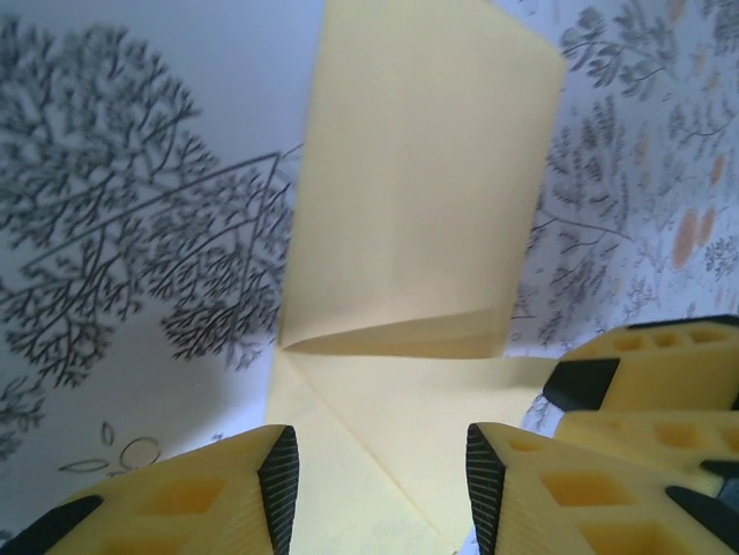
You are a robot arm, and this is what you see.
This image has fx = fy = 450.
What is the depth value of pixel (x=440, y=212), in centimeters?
about 13.2 cm
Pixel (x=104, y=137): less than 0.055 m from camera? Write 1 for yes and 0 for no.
0
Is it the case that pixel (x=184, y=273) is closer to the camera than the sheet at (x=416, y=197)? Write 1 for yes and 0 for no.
1
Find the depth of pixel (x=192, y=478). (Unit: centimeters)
about 7.1 cm
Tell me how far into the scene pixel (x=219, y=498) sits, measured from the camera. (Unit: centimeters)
about 6.4 cm
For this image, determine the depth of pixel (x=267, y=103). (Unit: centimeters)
about 9.1 cm
